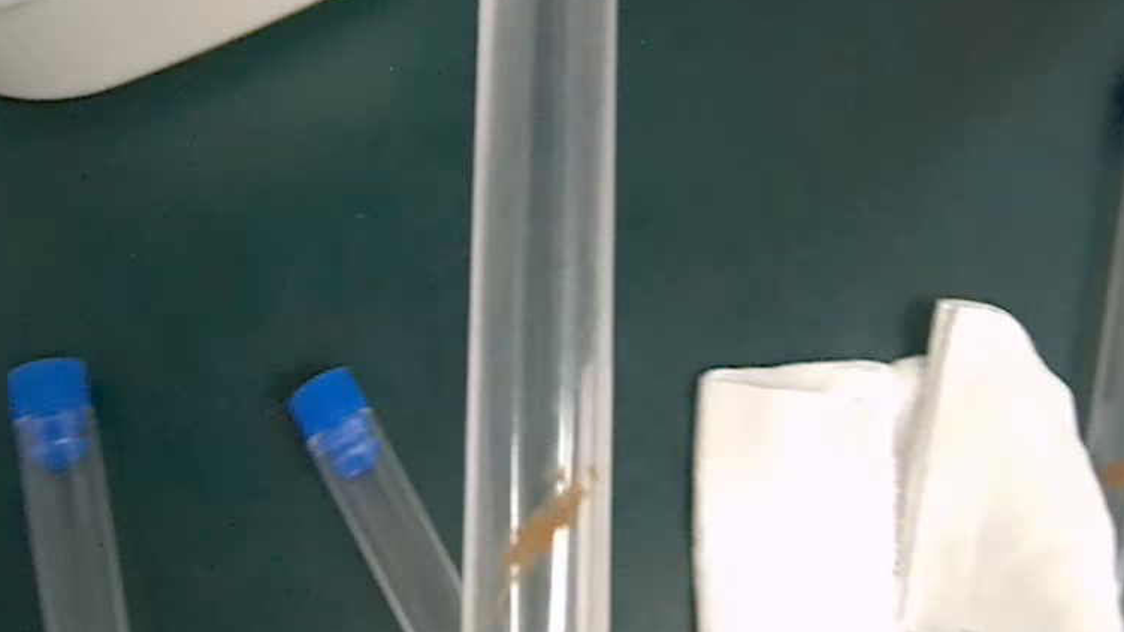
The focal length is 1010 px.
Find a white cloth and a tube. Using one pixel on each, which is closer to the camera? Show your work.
White cloth: at (897, 495), depth ≈ 23.9 cm
Tube: at (538, 396), depth ≈ 9.1 cm
Comparison: 9.1 < 23.9
Closer: tube
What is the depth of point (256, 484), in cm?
22.7
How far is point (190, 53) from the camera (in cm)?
24.4
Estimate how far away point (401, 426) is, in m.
0.233
